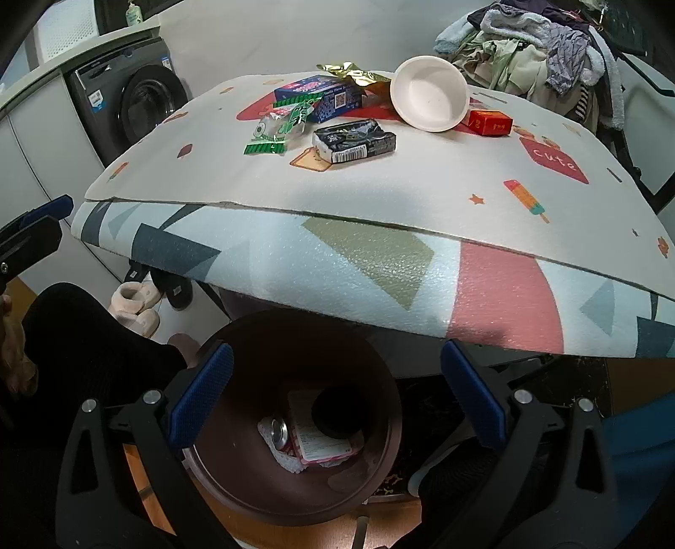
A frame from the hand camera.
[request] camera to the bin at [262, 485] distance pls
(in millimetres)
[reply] About 282 mm from the camera.
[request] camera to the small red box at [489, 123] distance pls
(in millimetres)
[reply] About 227 mm from the camera.
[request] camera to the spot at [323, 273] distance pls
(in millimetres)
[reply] About 152 mm from the camera.
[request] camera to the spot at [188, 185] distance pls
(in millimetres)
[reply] About 221 mm from the camera.
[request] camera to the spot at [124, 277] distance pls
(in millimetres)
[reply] About 784 mm from the camera.
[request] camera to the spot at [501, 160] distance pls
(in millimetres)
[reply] About 207 mm from the camera.
